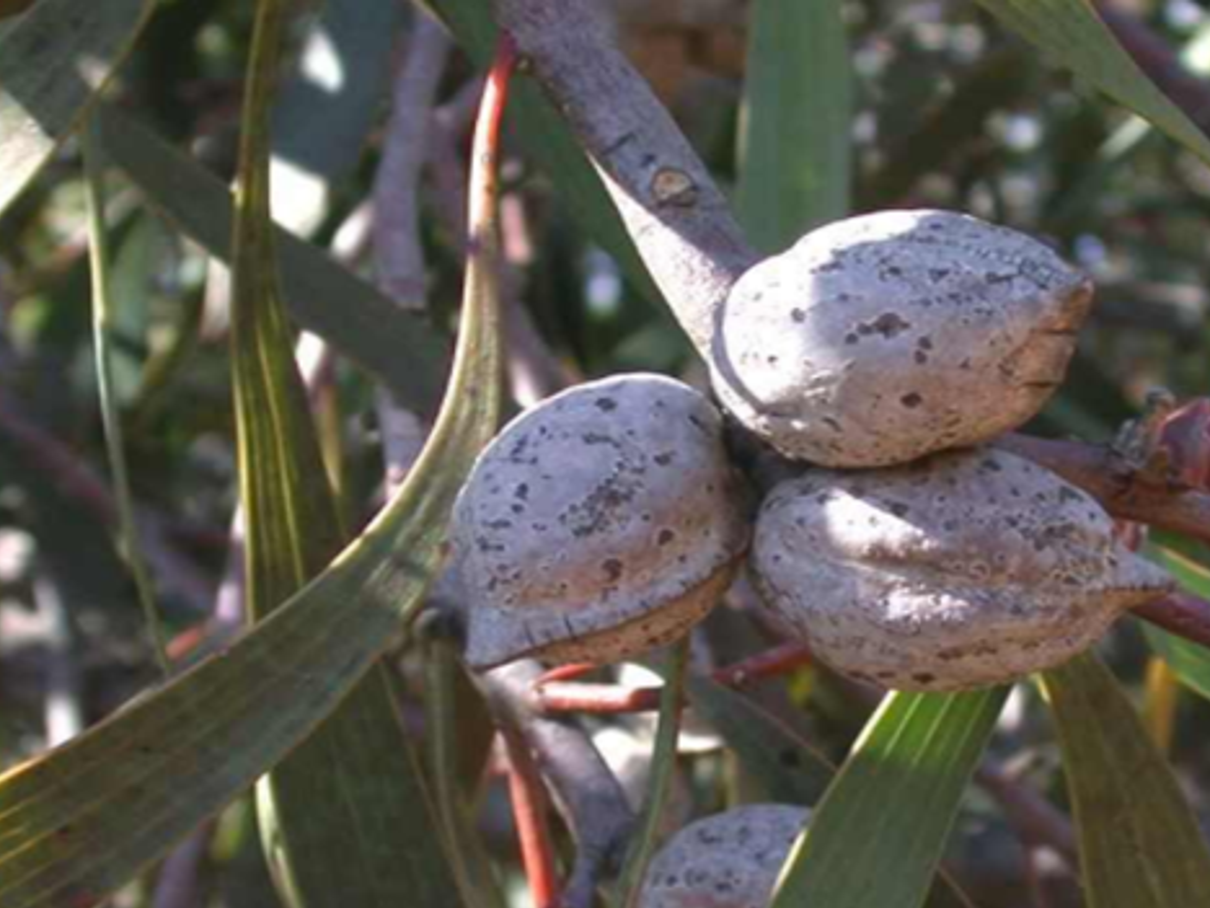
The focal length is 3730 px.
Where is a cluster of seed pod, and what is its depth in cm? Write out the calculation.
Location: (872, 492)
Endpoints: (461, 554), (1175, 422)
Apparent span = sqrt((1175 - 461)^2 + (554 - 422)^2) = 726 px
Actual span ≈ 4.8 cm
Distance = focal length * actual span / apparent span = 3730 * 4.8 / 726 = 24.7 cm
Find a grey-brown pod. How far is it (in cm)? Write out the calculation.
Location: (947, 567)
Endpoints: (751, 562), (1169, 578)
Apparent span = sqrt((1169 - 751)^2 + (578 - 562)^2) = 418 px
Actual span ≈ 2.8 cm
Distance = focal length * actual span / apparent span = 3730 * 2.8 / 418 = 25.0 cm
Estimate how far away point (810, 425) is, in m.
0.247
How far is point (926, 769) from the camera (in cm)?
27.4
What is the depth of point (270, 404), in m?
0.289
